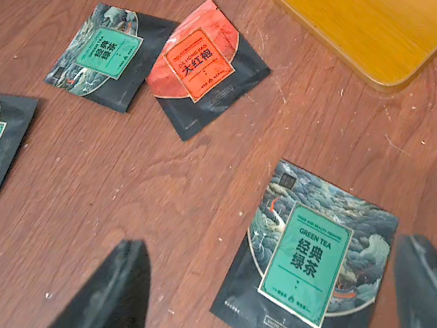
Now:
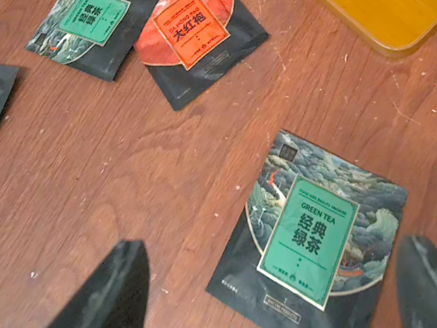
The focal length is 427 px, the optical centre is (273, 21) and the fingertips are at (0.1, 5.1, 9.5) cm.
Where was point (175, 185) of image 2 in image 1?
[182, 211]
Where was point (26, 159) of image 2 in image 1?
[43, 186]
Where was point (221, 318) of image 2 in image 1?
out of view
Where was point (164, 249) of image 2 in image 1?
[171, 272]
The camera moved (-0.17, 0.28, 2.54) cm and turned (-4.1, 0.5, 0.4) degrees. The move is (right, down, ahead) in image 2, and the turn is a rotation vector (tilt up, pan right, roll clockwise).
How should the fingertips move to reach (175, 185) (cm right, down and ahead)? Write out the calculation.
Match in image 1: (182, 211)
Lens distortion: small
With the camera's turn undone = (182, 211) rotated by (4.1, -0.5, -0.4) degrees = (182, 176)
Parallax in y = 176 - 185 = -9 px, too small to triangulate
Estimated depth ≈ 25.8 cm
Right of the camera ≈ -5.9 cm
Down from the camera ≈ 9.2 cm
Offset = (right, down, depth) - fingertips = (-5.9, 9.2, 25.8) - (0.1, 5.1, 9.5) = (-6.0, 4.1, 16.3) cm
Between the fingers? no
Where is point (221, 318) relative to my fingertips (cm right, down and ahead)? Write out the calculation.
Match in image 1: out of view, so can't triangulate
Estimated depth ≈ 22.0 cm
Right of the camera ≈ -2.7 cm
Down from the camera ≈ 14.3 cm
Offset = (right, down, depth) - fingertips = (-2.7, 14.3, 22.0) - (0.1, 5.1, 9.5) = (-2.8, 9.2, 12.5) cm
Between the fingers? no
